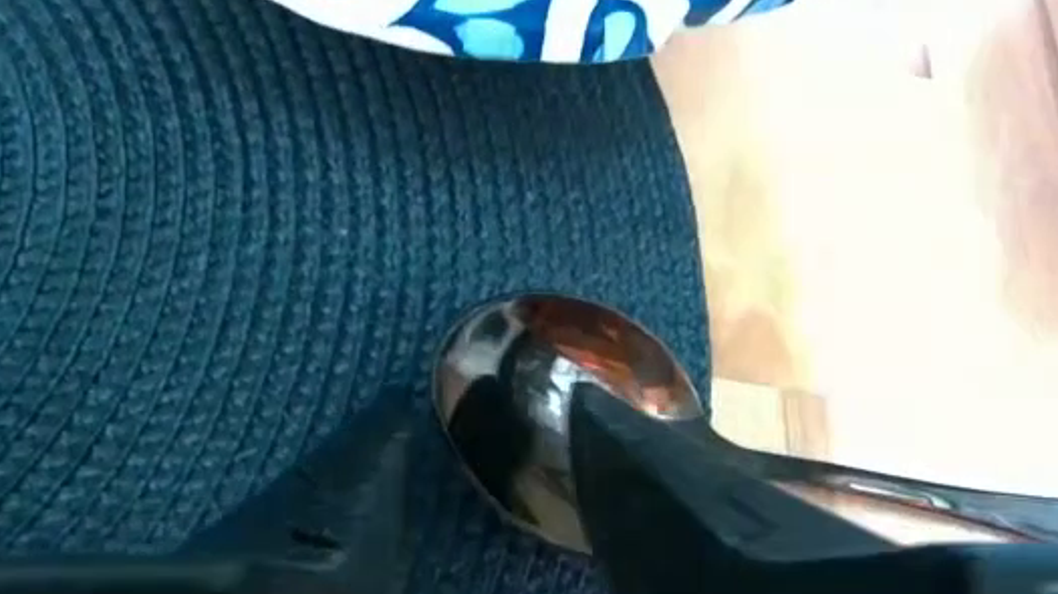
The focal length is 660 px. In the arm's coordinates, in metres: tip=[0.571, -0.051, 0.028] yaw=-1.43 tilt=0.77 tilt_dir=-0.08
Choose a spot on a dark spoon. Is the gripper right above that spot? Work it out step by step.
Dark spoon: at (553, 407)
Spot straight below the gripper: (499, 421)
Error right in the image: about 0.009 m
Error up in the image: about 0.002 m
Image right, in the arm's axes = (cos(yaw), sin(yaw)) = (cos(-1.43), sin(-1.43)) = (0.140, -0.990)
Image up, in the arm's axes = (-sin(yaw), cos(yaw)) = (0.990, 0.140)
Move = error right * image right + error up * image up = 0.009 * (0.140, -0.990) + 0.002 * (0.990, 0.140) = (0.003, -0.009) m
New position = tip + move = (0.571, -0.051) + (0.003, -0.009) = (0.574, -0.060) m
Length of the move = sqrt(0.003^2 + (-0.009)^2) = 0.009 m
Lined up (within 0.02 m)? 0.009 < 0.02, so yes
